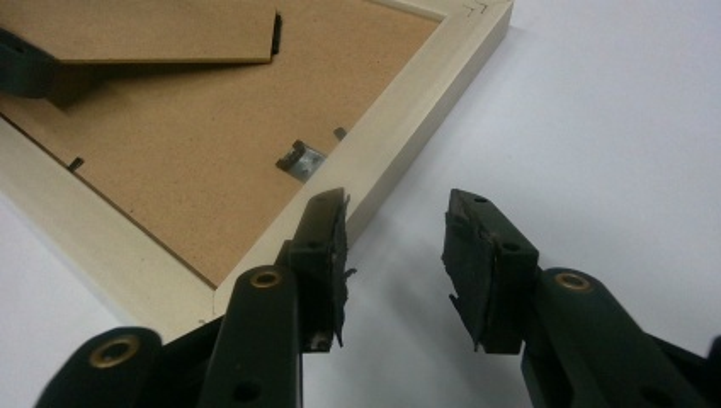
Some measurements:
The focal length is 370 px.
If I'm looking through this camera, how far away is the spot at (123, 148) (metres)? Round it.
0.17 meters
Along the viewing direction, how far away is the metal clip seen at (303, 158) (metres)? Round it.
0.16 meters
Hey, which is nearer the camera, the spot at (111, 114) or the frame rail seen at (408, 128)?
The frame rail seen at (408, 128)
